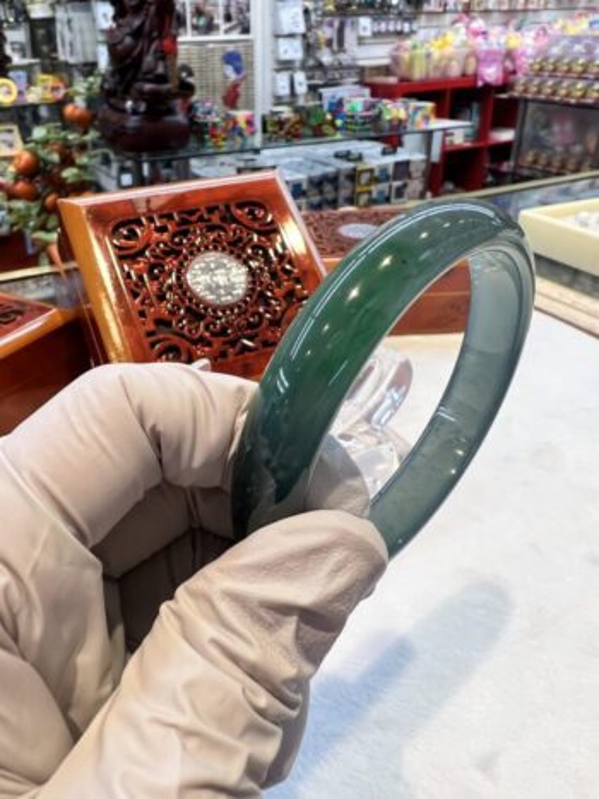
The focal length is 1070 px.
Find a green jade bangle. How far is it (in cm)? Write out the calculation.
Position in the image: (356, 337)
Edge pixels: (247, 532), (507, 218)
Apparent size = sqrt((507 - 247)^2 + (532 - 218)^2) = 408 px
Real size: about 7.0 cm
Depth = focal length * real size / apparent size = 1070 * 7.0 / 408 = 18.4 cm
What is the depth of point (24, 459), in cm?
18.2
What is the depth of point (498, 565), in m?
0.246
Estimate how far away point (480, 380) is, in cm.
22.8
